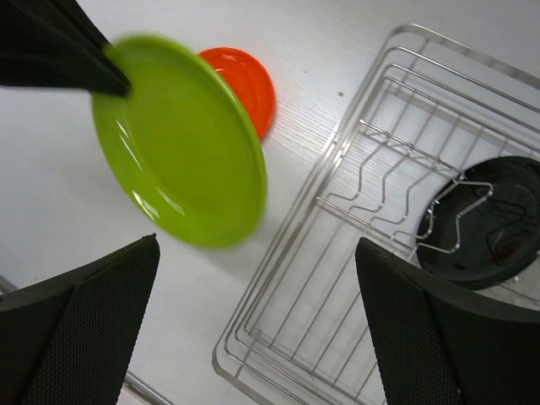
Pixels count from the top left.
> If a hand at the photo's centre reaches for the dish rack at pixel (437, 109), does it go left or right? Answer in JSON.
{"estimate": "right"}
> To move the yellow-green plate at pixel (179, 141) away from the middle of the image, do I slide it left or right? Answer in JSON.
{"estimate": "left"}
